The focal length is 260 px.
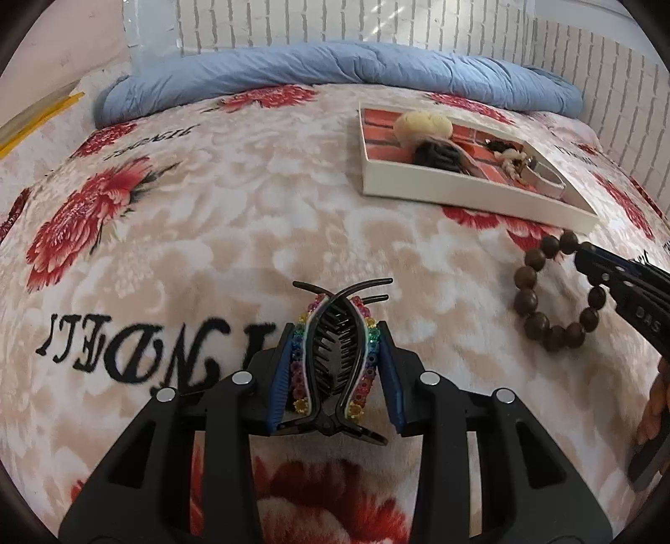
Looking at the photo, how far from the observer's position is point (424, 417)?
6.3 centimetres

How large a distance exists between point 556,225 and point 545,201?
0.050 metres

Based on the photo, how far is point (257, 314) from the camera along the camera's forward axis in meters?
0.150

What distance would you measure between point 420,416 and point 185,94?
908 mm

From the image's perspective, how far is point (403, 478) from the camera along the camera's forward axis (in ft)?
0.290

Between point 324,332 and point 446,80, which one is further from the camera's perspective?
point 446,80

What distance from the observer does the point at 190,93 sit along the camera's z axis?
571mm

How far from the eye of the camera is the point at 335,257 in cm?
18.2

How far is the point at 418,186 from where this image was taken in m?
0.218

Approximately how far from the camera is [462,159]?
0.216m

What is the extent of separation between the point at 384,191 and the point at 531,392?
0.201m

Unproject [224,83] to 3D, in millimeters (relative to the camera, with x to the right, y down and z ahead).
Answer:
(-328, -543, 576)

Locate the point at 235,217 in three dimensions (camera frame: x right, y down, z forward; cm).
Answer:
(-8.5, -4.2, 20.8)

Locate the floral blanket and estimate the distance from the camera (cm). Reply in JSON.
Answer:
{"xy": [218, 201], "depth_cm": 22.4}

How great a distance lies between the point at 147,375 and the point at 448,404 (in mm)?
159

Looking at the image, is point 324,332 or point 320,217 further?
point 320,217

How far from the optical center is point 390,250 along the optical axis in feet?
0.624

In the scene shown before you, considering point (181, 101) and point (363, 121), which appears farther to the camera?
point (181, 101)
